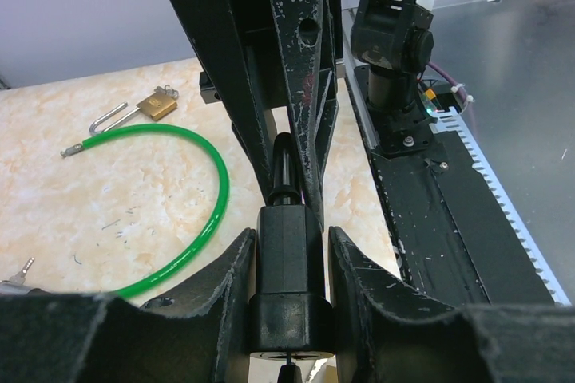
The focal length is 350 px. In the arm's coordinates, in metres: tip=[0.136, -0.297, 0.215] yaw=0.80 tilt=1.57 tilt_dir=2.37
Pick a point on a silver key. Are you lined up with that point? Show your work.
Silver key: at (17, 278)
Going straight down, the gripper lands at: (293, 236)
Error right in the picture ≈ -0.362 m
Error up in the picture ≈ 0.097 m (as if seen from straight overhead; perspective puts the point's pixel below the landing spot)
Picture right, in the arm's axes = (cos(yaw), sin(yaw)) = (cos(0.80), sin(0.80)) = (0.697, 0.717)
Picture up, in the arm's axes = (-sin(yaw), cos(yaw)) = (-0.717, 0.697)
Move = error right × picture right + error up × picture up = -0.362 × (0.697, 0.717) + 0.097 × (-0.717, 0.697) = (-0.322, -0.192) m
Target = tip + move = (0.136, -0.297) + (-0.322, -0.192) = (-0.186, -0.489) m
Length of the move = √((-0.322)² + (-0.192)²) = 0.375 m
Lined up (within 0.02 m)? 0.375 ≥ 0.02, so no
